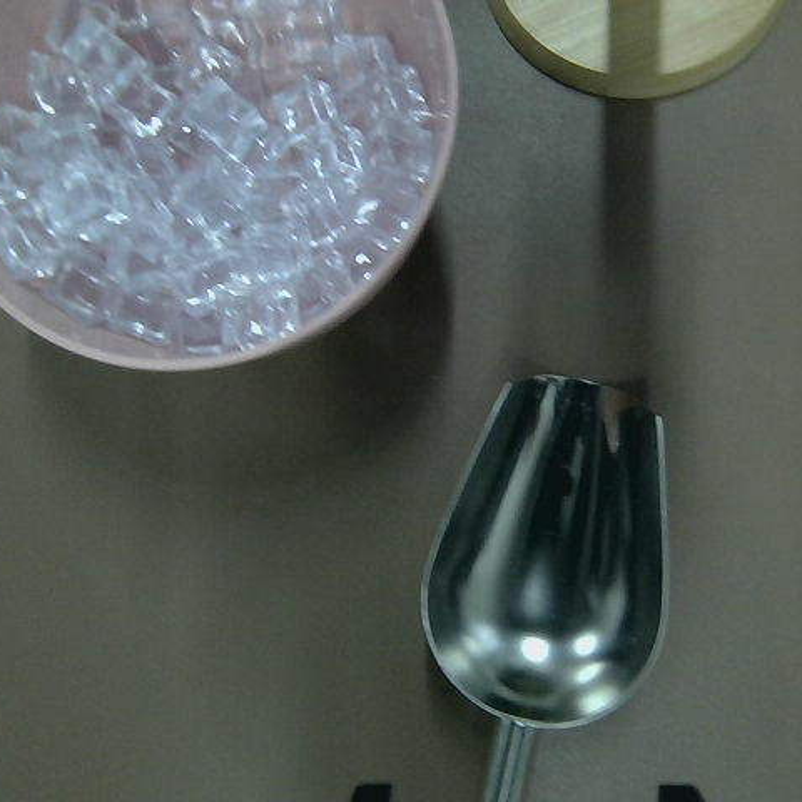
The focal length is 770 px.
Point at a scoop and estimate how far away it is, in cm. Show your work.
Position in the image: (547, 567)
Edge pixels: (543, 376), (543, 727)
Size in pixels = 727 - 376 = 351 px
True size: about 14.4 cm
Distance from the camera = focal length * true size / size in pixels = 770 * 14.4 / 351 = 31.6 cm
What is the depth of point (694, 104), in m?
0.370
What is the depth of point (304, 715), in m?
0.351
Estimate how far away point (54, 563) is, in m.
0.365
